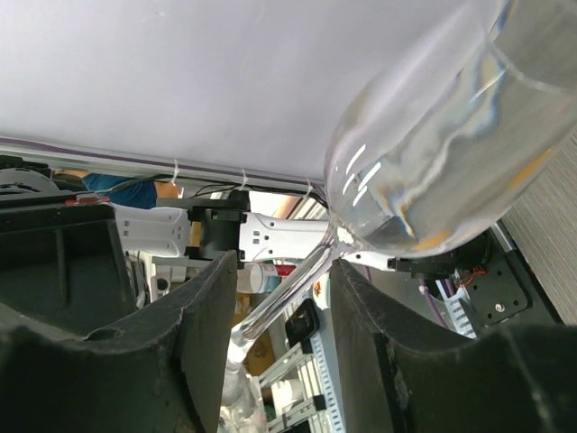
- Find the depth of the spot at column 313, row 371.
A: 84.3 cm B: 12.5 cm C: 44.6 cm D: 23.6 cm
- A: 84.3 cm
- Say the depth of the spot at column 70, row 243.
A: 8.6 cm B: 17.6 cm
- B: 17.6 cm
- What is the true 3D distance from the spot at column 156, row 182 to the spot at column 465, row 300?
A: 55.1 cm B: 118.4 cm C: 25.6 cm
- A: 55.1 cm
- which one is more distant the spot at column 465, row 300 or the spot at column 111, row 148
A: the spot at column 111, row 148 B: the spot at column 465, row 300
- A: the spot at column 111, row 148
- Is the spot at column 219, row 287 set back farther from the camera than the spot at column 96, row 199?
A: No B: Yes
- A: No
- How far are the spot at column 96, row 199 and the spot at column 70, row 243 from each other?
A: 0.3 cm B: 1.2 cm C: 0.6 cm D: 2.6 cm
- D: 2.6 cm
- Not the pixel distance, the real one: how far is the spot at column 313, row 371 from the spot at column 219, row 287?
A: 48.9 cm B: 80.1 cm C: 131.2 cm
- B: 80.1 cm
